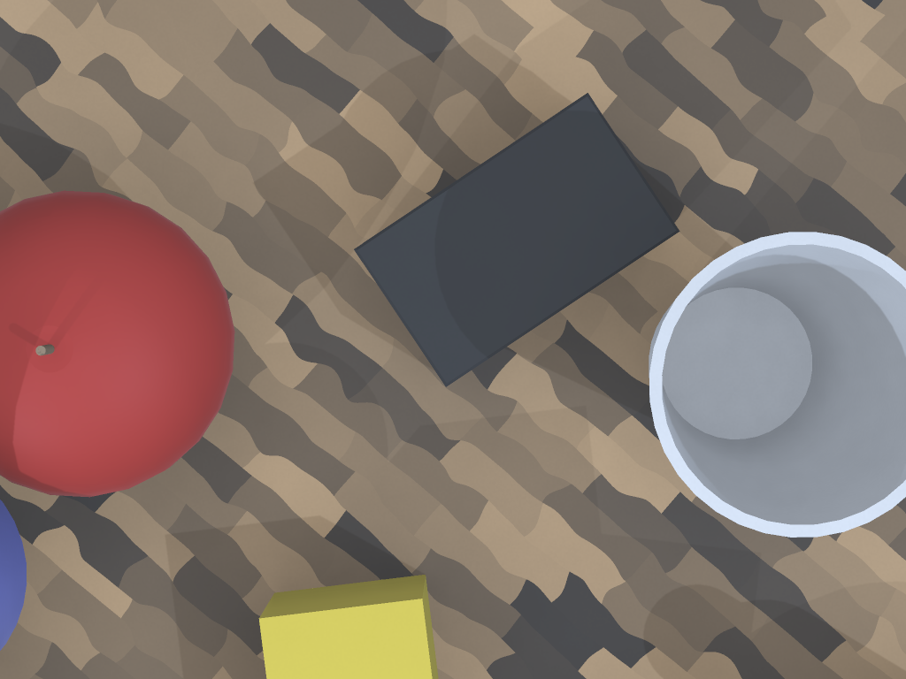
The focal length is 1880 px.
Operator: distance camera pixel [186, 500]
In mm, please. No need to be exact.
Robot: 560 millimetres or so.
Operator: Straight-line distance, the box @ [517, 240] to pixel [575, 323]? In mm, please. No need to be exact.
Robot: That's roughly 53 millimetres.
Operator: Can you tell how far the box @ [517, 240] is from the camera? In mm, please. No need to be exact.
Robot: Around 514 millimetres.
